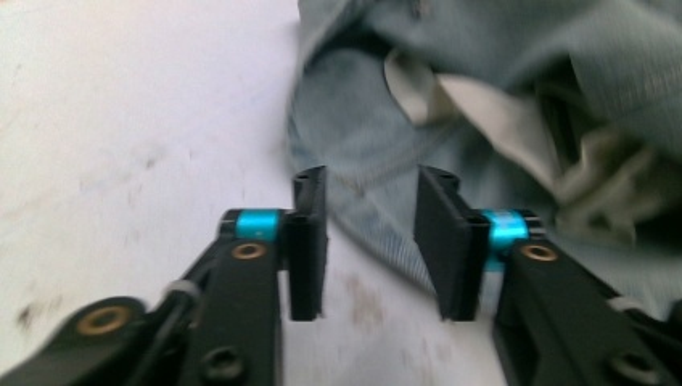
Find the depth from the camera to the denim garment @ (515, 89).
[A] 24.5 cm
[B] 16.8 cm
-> B
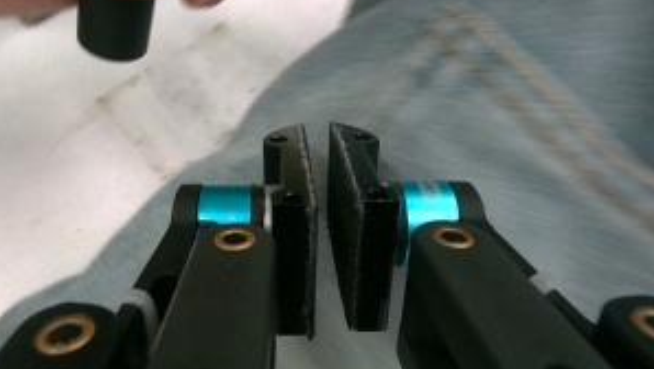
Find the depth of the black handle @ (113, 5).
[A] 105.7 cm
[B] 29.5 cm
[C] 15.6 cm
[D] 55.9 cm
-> C
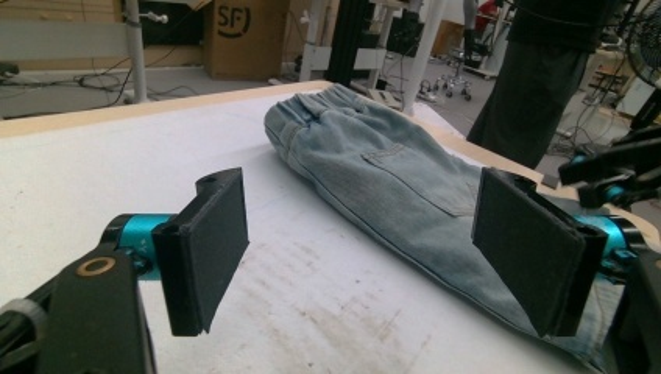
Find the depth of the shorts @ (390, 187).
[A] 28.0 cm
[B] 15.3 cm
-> A
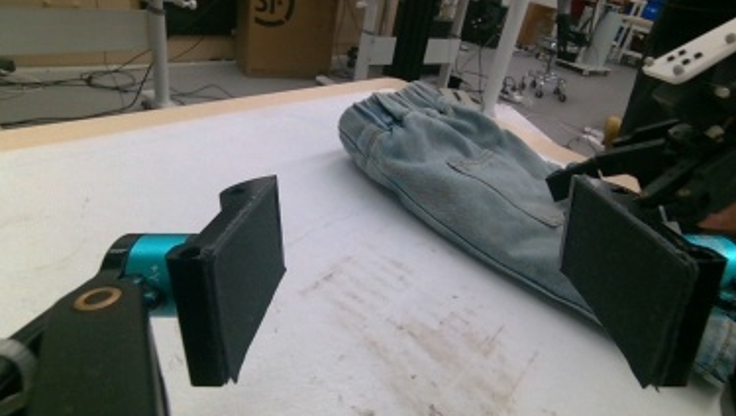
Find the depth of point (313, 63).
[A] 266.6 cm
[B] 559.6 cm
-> A
